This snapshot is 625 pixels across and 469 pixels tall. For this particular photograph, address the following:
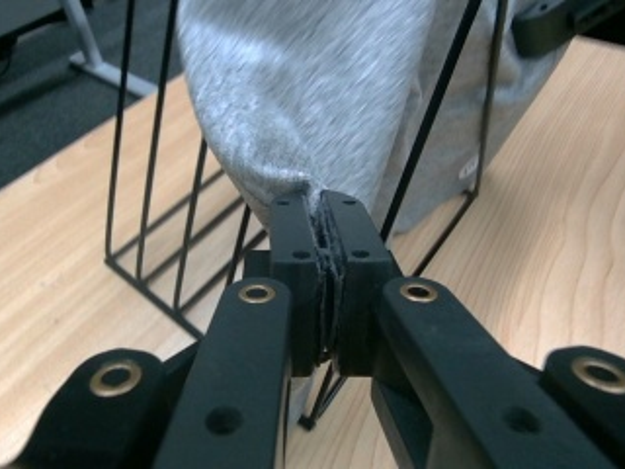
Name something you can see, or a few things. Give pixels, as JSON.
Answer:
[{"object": "grey cloth", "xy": [309, 100]}]

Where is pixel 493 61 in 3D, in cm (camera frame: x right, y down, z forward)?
(7.8, -7.5, 18.8)

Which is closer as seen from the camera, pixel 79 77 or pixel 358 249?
pixel 358 249

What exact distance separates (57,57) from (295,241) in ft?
6.706

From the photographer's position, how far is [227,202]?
29.5 centimetres

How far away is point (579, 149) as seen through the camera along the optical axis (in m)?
0.336

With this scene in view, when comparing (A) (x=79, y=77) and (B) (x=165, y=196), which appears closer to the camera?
(B) (x=165, y=196)

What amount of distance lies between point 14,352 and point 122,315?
0.060m

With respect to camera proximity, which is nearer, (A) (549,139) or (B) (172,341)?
(B) (172,341)

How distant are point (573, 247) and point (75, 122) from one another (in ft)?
5.087

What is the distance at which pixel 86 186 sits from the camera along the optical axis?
0.306 metres

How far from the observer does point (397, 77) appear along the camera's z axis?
0.148 m

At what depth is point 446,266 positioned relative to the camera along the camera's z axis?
26.5cm

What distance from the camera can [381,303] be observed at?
3.07 inches

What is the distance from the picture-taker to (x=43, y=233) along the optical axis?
0.277 meters

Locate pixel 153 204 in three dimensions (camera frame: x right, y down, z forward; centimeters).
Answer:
(-11.4, -2.2, 29.5)

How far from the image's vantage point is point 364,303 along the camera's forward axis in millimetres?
88

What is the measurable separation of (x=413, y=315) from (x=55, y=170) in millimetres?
334
